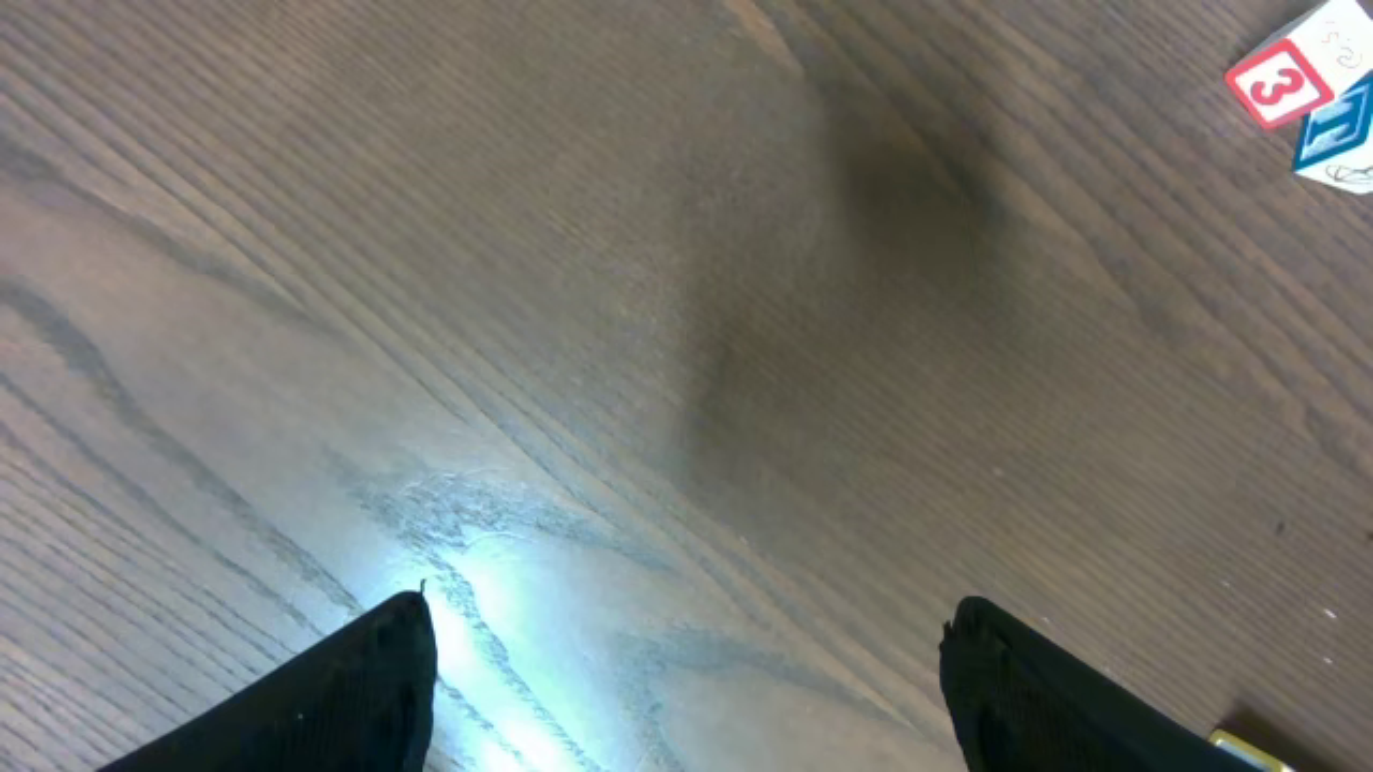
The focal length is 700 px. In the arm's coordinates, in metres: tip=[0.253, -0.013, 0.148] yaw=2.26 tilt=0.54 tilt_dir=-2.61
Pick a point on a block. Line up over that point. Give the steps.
Block: pixel (1314, 56)
Spot straight below the gripper: (645, 513)
Offset right in the image ≈ 0.237 m
Offset up in the image ≈ 0.169 m
Image right, in the arm's axes = (cos(yaw), sin(yaw)) = (cos(2.26), sin(2.26)) = (-0.636, 0.772)
Image up, in the arm's axes = (-sin(yaw), cos(yaw)) = (-0.772, -0.636)
Move = offset right × image right + offset up × image up = 0.237 × (-0.636, 0.772) + 0.169 × (-0.772, -0.636) = (-0.281, 0.075) m
Goal = tip + move = (0.253, -0.013) + (-0.281, 0.075) = (-0.028, 0.062) m
Length of the move = √((-0.281)² + 0.075²) = 0.291 m
Lined up before moving (within 0.02 m)? 0.291 ≥ 0.02, so no
